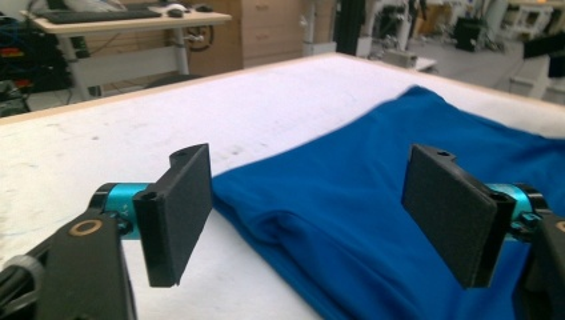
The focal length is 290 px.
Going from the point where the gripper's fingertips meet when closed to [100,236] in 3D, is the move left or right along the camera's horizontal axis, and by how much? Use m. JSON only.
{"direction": "left", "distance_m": 0.049}

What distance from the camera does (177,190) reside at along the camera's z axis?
0.259ft

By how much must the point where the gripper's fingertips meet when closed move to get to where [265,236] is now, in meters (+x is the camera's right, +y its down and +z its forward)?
(-0.020, 0.045, 0.067)

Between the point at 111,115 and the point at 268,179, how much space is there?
0.761 feet

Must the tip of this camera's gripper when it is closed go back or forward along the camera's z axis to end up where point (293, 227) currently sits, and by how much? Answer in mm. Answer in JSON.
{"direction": "forward", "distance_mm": 56}

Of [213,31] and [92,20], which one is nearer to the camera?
[92,20]

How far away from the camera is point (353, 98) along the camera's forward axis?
1.405 feet

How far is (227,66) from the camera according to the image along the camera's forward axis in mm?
2538

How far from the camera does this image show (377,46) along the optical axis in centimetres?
365.6

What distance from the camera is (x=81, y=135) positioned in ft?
0.992

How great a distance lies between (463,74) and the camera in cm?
300.4

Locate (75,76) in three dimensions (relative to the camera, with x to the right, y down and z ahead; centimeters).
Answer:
(-108.3, -43.6, 149.8)

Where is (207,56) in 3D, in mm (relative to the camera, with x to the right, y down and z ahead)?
(-613, -839, 2342)

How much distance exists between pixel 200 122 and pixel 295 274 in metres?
0.230

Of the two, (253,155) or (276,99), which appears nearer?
(253,155)

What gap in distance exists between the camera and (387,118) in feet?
1.166

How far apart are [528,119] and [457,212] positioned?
0.423 meters

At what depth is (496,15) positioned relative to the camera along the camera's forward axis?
13.921 feet

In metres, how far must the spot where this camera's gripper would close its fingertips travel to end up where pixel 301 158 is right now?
0.164

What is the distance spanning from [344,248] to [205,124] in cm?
22.6

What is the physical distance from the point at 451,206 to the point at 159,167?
0.775 feet

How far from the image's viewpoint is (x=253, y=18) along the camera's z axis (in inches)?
102.61

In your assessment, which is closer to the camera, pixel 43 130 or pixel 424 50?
pixel 43 130

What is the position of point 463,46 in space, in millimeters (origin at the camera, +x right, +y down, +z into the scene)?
(2629, -1663, 4184)

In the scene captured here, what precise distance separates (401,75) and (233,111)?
0.346 m

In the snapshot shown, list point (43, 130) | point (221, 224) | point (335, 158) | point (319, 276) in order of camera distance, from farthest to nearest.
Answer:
point (43, 130), point (335, 158), point (221, 224), point (319, 276)

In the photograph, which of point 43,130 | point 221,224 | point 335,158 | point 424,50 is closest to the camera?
point 221,224
